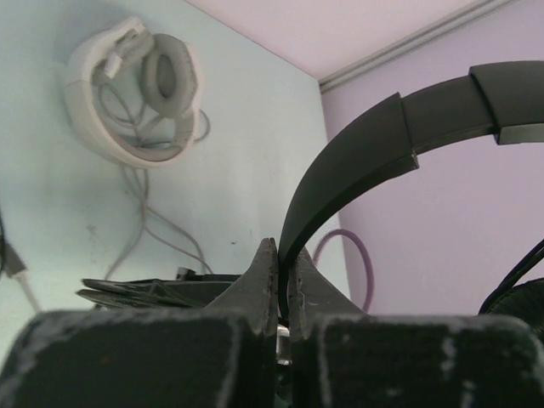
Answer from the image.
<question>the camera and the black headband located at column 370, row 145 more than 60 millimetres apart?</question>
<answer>yes</answer>
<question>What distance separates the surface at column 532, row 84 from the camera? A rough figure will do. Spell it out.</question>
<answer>seventy-five millimetres</answer>
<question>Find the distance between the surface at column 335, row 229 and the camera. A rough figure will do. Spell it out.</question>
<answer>nine hundred four millimetres</answer>
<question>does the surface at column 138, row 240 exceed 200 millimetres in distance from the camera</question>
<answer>yes</answer>
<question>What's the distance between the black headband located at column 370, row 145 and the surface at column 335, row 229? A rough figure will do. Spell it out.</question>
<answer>eight hundred thirty-three millimetres</answer>
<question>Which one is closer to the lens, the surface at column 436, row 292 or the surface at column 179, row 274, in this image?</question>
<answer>the surface at column 179, row 274</answer>
